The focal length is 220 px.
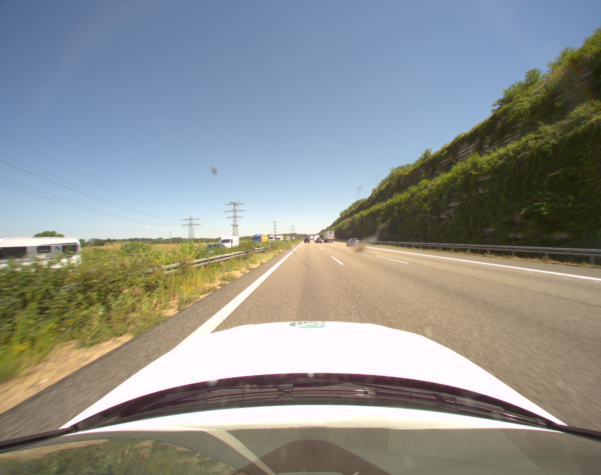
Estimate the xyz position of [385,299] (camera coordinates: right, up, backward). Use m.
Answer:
(2.00, -1.53, -5.54)

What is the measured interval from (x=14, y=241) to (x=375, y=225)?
54.0 m

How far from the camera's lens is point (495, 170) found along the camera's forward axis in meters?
20.3

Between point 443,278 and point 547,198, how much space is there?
529 inches

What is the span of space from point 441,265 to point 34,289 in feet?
45.0

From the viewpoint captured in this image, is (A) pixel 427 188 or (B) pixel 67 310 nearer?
(B) pixel 67 310

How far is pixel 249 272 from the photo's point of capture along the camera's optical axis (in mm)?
10271

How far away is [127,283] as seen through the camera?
16.3 ft

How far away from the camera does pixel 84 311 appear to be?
4.18 m

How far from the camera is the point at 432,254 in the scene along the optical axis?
18.1 m

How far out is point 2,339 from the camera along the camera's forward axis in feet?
8.95

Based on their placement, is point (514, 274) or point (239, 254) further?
point (239, 254)

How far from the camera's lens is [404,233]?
3768cm

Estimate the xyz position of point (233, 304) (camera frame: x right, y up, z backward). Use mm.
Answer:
(-1648, -1563, -5229)

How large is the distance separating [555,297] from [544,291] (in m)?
0.68

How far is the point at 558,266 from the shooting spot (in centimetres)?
1050

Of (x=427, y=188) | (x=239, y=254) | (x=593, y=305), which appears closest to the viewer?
(x=593, y=305)

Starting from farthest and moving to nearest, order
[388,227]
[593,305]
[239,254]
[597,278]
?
[388,227], [239,254], [597,278], [593,305]

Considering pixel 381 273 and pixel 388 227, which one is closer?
pixel 381 273

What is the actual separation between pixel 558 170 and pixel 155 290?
23.0 m

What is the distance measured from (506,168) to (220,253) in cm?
2403

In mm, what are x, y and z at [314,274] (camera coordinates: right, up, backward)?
(395, -1599, -9536)

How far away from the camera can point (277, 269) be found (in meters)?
11.1
